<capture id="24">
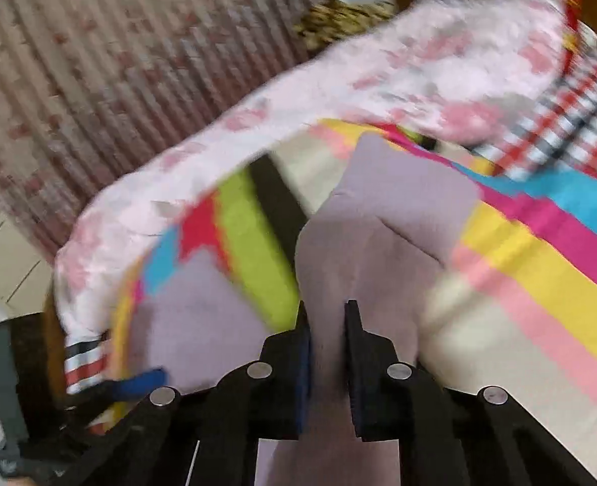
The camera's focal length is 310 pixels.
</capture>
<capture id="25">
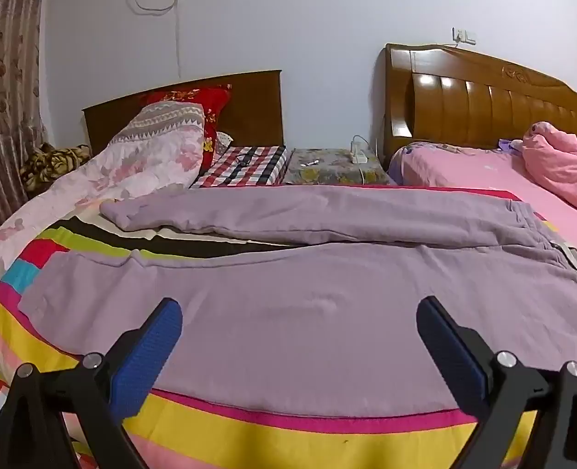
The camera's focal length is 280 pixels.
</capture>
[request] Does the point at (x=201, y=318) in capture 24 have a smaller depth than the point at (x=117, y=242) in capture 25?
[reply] Yes
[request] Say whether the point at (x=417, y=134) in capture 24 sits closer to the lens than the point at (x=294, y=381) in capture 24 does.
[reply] No
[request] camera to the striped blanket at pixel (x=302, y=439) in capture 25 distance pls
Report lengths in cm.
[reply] 18.0 cm
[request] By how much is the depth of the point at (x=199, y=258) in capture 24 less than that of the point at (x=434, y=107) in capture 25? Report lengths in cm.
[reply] 97.9 cm
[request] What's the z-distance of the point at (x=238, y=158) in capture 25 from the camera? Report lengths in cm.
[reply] 146.8 cm
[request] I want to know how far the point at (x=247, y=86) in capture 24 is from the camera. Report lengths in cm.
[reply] 169.0 cm
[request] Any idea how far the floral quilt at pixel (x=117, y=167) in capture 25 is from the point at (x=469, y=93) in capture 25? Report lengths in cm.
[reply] 196.1 cm
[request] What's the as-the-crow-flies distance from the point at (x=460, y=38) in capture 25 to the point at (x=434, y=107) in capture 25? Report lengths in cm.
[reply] 56.2 cm
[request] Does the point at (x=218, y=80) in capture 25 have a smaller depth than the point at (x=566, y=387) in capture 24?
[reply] No
